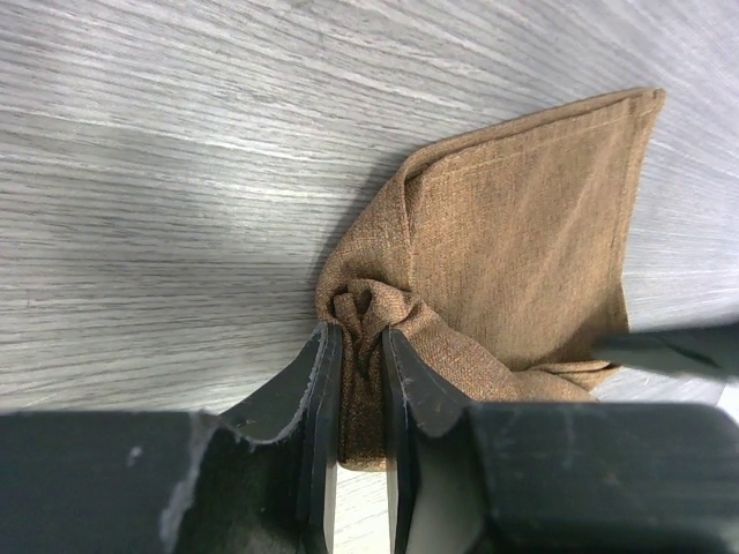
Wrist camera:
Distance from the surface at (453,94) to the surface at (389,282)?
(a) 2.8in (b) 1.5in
a

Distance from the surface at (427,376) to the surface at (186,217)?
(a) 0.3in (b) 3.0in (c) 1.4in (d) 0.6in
b

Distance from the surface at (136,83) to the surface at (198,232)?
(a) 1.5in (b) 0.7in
a

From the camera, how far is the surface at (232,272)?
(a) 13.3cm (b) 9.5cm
a

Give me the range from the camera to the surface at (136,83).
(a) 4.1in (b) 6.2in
a

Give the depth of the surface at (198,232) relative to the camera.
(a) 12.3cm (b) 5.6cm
a

